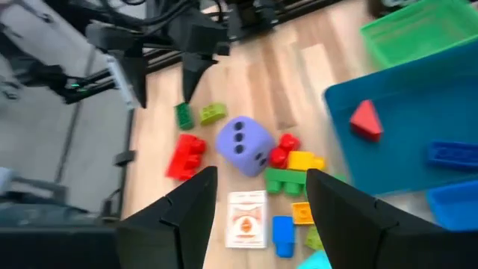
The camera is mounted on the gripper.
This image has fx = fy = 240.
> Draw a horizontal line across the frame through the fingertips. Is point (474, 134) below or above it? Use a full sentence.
Point (474, 134) appears above the fingertips in the frame.
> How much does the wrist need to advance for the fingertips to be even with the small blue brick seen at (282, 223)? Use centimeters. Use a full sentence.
The remaining forward travel before the fingers are even with the small blue brick seen at (282, 223) is 20.7 centimeters.
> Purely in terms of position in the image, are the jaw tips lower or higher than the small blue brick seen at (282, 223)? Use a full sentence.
The jaw tips are higher in the image.
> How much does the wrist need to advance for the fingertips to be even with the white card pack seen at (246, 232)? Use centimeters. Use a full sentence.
The remaining forward travel before the fingers are even with the white card pack seen at (246, 232) is 22.2 centimeters.
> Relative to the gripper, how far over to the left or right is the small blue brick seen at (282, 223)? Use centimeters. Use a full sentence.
The lateral offset of the small blue brick seen at (282, 223) from the gripper fingertips is 5.6 centimeters right.
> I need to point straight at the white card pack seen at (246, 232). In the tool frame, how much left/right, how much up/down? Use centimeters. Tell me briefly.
Move 0.1 centimeters right and 23.3 centimeters down.
